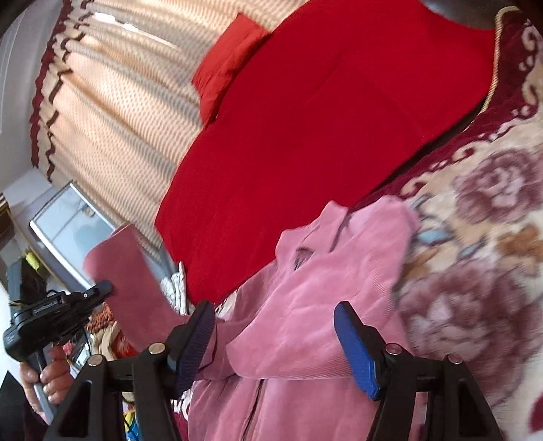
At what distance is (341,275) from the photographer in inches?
9.65

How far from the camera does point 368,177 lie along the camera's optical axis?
40.7 cm

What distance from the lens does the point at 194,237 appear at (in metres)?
0.845

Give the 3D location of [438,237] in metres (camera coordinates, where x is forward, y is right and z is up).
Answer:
(0.188, 0.173, -0.013)

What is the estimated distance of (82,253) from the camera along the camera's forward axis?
3.544 feet

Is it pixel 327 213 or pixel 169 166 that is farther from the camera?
pixel 169 166

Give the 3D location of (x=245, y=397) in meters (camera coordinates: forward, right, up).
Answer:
(0.214, -0.033, -0.216)

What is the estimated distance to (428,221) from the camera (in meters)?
0.216

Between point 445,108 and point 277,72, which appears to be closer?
point 445,108

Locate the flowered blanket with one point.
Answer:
(489, 241)

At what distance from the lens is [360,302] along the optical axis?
0.186m

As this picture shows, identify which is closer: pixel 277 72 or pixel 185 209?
pixel 277 72

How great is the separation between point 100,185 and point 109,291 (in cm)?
142.2

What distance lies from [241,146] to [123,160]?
90.1 cm

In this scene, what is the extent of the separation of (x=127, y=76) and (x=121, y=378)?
129.1 centimetres

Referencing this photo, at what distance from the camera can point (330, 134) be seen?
453mm

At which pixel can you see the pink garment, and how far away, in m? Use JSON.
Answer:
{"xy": [304, 315], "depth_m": 0.235}

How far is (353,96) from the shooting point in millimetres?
401

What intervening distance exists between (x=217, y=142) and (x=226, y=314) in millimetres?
522
